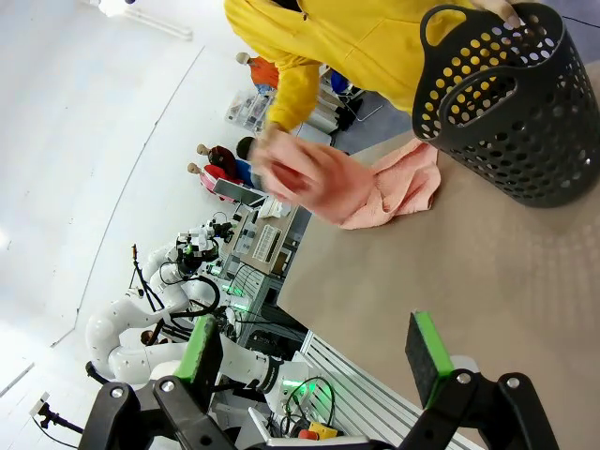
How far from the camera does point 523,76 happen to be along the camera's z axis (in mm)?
227

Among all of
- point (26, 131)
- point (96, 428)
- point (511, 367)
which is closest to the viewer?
point (96, 428)

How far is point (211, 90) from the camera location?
4214 millimetres

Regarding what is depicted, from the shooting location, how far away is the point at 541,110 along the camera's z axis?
0.24 meters

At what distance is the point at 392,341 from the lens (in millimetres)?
589

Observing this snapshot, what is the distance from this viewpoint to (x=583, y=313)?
28.4cm

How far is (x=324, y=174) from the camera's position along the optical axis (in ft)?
2.67

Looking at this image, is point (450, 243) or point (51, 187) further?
point (51, 187)

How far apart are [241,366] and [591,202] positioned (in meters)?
0.96

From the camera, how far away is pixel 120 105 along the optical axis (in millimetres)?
3751

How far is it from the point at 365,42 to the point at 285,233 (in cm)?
160.1

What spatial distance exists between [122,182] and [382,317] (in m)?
4.10

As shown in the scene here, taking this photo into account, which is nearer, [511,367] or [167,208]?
[511,367]

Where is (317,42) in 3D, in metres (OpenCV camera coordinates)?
(0.037, -0.436, 0.701)

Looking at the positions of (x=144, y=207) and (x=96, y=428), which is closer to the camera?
(x=96, y=428)

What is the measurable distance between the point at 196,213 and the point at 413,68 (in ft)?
12.93

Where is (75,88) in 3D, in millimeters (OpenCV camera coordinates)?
(-2963, -1870, 3464)

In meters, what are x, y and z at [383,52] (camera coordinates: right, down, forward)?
(0.178, -0.388, 0.649)

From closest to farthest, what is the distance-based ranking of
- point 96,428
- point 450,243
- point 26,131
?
point 96,428
point 450,243
point 26,131

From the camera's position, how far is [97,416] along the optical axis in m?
0.08

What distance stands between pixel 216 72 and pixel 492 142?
4641 mm

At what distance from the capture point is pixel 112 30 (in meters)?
3.56

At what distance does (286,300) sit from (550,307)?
35.91 inches
